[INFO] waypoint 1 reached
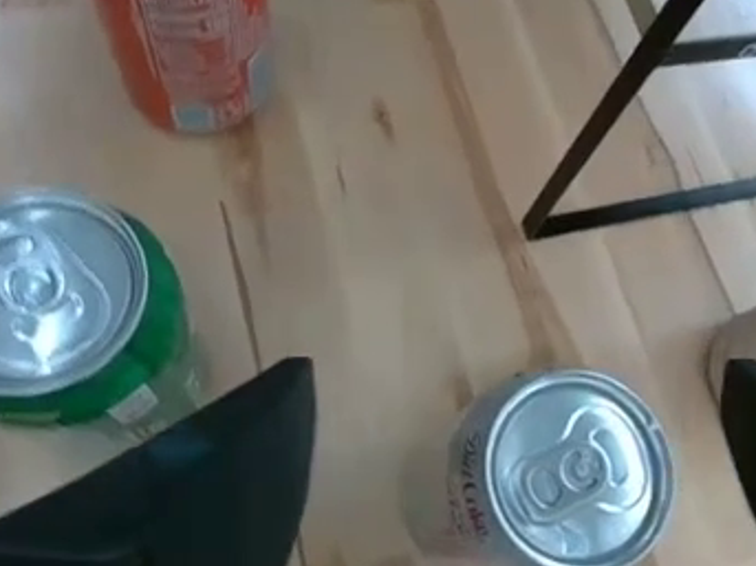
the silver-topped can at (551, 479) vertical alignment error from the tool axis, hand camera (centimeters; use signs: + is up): -6.1
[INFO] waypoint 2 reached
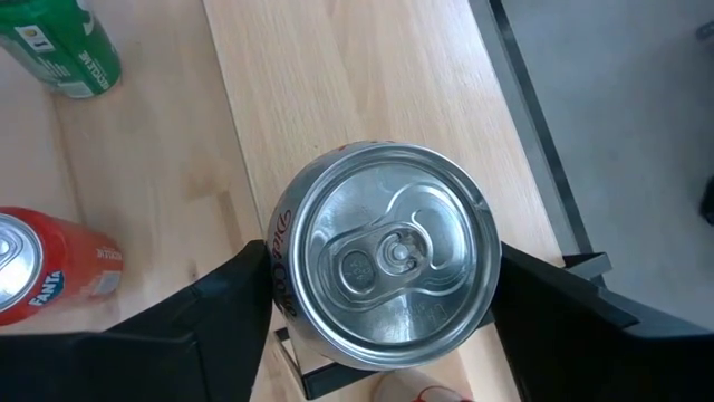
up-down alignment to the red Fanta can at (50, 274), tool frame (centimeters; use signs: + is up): -5.1
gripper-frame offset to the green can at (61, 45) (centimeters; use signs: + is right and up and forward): [-21.5, +6.7, +17.5]
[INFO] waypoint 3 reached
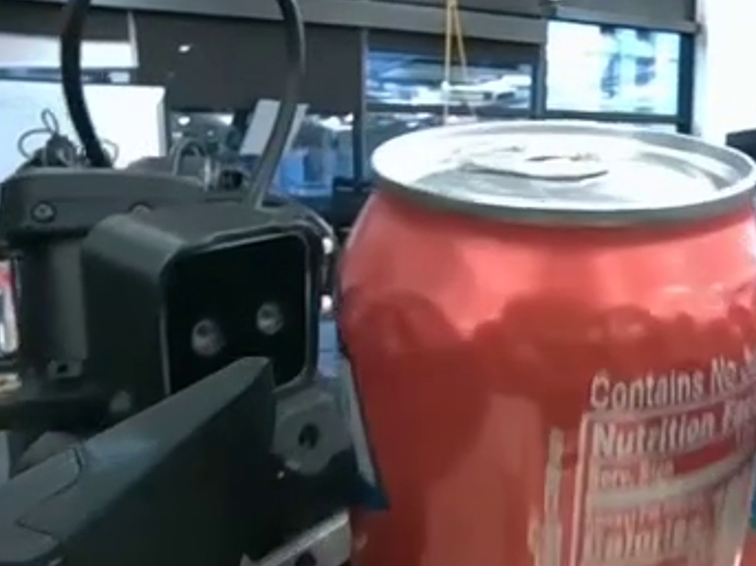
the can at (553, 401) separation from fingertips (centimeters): 2.6
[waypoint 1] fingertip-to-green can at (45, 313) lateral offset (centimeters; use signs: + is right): -11.4
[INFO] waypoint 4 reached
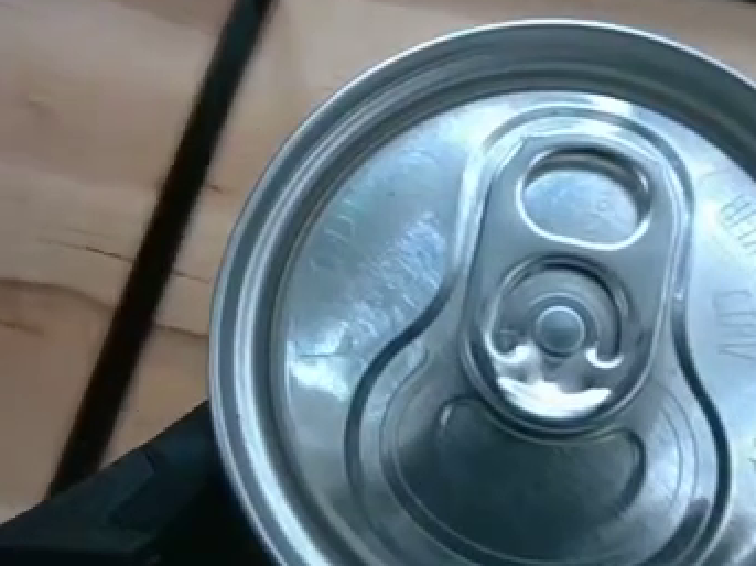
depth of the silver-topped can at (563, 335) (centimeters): 5.6
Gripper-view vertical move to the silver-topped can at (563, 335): up
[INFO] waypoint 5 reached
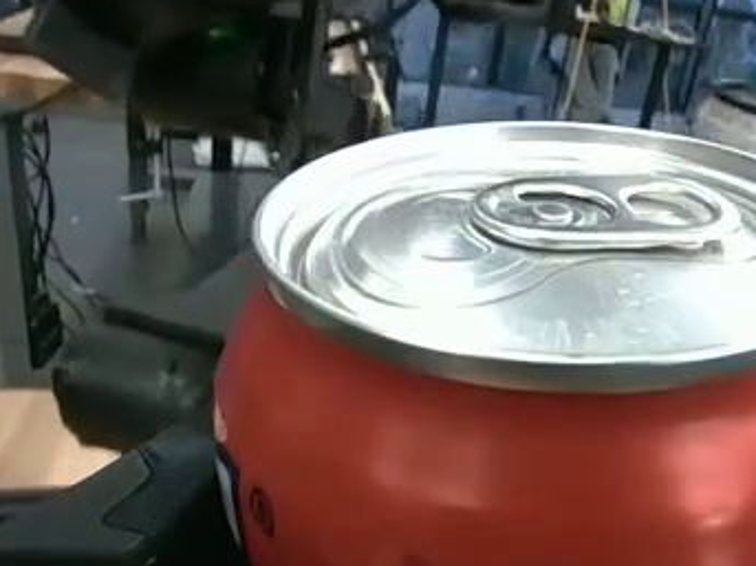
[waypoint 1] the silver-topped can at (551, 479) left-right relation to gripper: right
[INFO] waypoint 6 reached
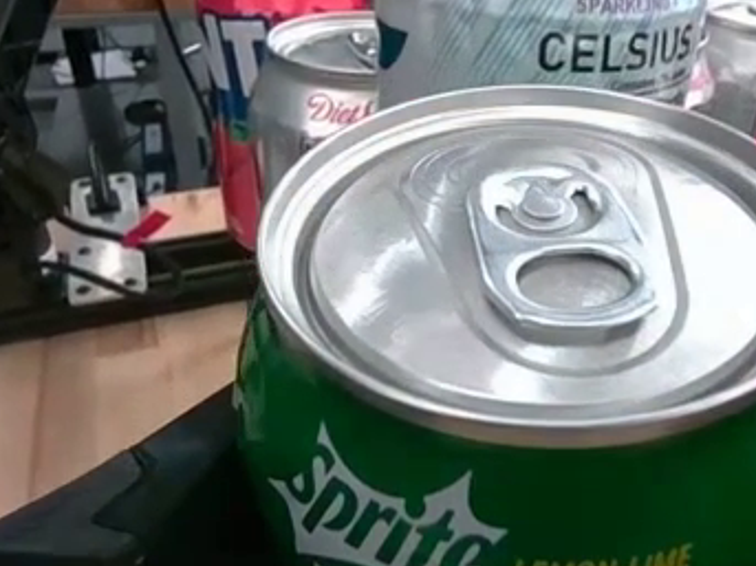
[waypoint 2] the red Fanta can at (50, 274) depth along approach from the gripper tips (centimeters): 7.1
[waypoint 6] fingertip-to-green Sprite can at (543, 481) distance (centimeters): 4.9
